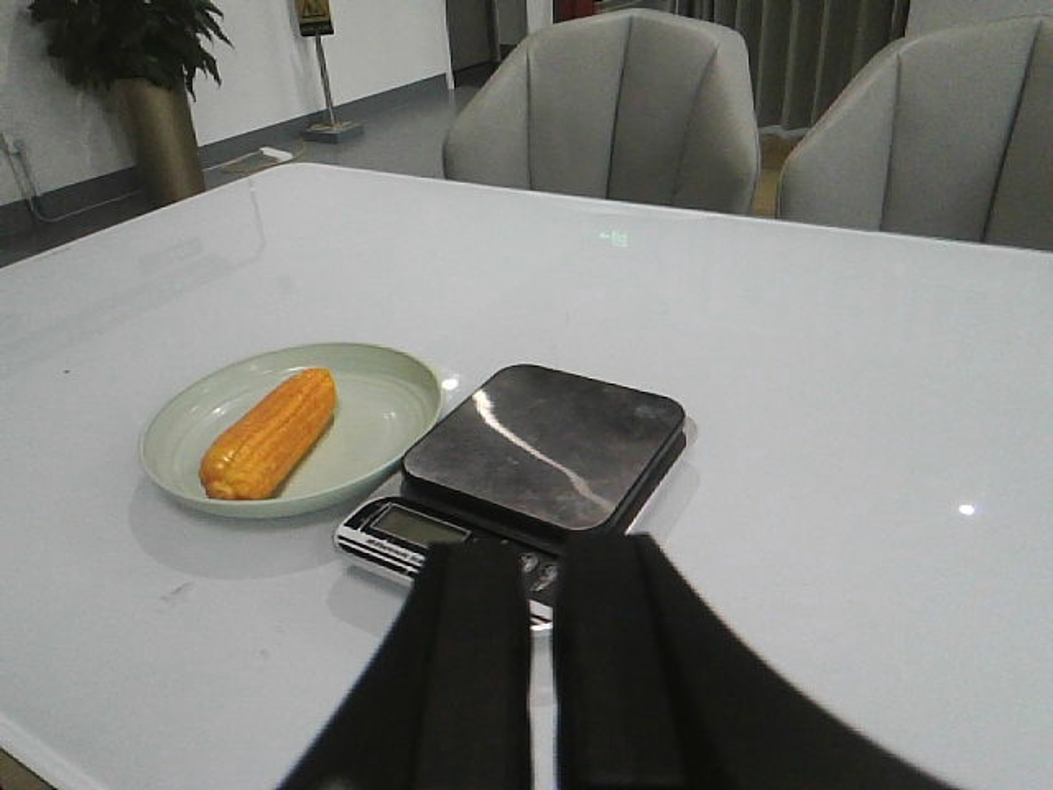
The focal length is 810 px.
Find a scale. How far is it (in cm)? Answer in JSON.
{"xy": [547, 456], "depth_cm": 46.9}
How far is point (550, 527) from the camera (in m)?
0.421
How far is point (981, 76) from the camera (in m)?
1.011
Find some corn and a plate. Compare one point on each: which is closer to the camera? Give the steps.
Corn: pixel (247, 464), depth ~ 48.0 cm
Plate: pixel (389, 394), depth ~ 59.8 cm
Compare the depths: 48.0 < 59.8
Closer to the camera: corn
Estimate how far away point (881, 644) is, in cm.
39.1
